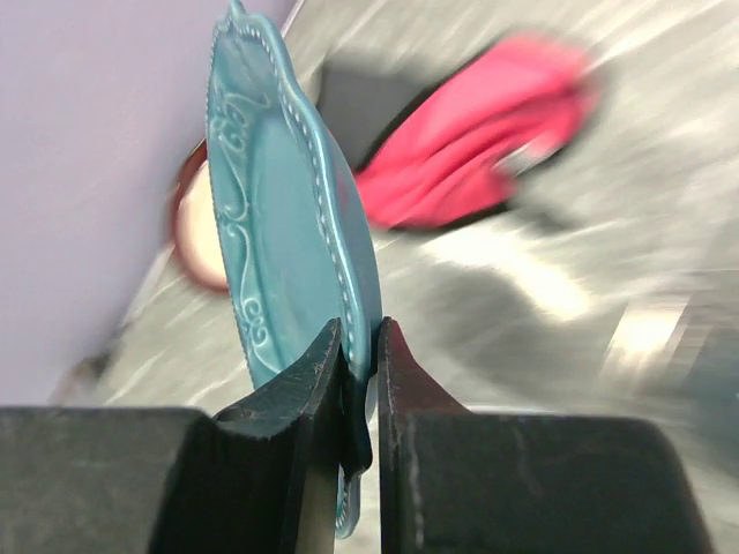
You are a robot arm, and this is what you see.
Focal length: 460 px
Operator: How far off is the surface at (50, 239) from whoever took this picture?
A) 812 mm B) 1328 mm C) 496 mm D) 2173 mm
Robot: C)
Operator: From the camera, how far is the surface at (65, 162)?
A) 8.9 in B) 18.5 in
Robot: B)
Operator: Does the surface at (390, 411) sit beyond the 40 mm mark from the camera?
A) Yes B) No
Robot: A)
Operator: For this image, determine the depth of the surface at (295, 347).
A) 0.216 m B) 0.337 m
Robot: A)
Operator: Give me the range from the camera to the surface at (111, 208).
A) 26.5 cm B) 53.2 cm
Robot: B)
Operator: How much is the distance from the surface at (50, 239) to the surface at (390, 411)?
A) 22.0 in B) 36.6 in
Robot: A)
